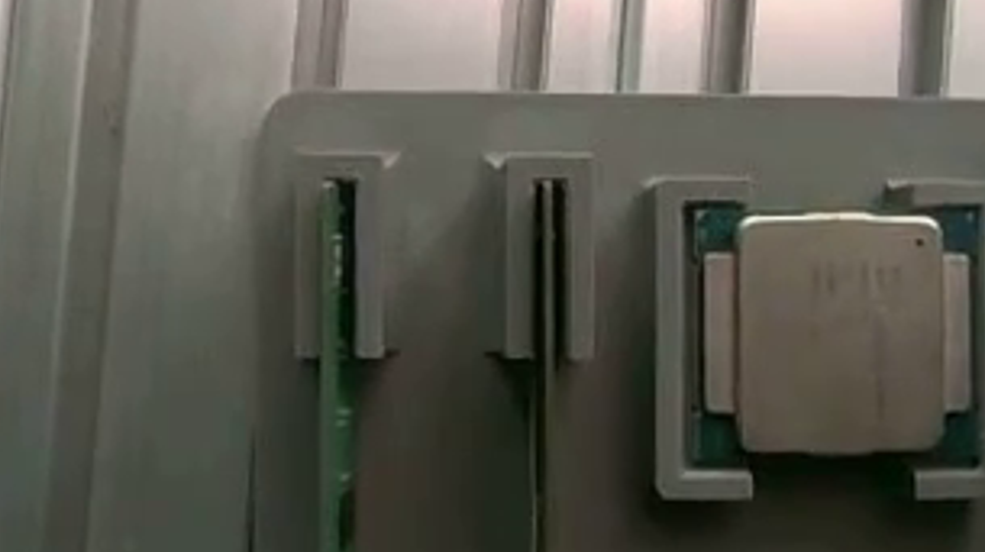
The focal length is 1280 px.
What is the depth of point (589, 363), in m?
0.238
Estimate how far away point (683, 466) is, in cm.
22.9
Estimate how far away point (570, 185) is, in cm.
21.8
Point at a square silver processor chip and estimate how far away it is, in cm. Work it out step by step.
Pixel: (838, 292)
Edge pixels: (841, 214), (841, 453)
Span in pixels = 453 - 214 = 239 px
Physical span ≈ 4.3 cm
Distance from the camera = focal length × physical span / span in pixels = 1280 × 4.3 / 239 = 23.0 cm
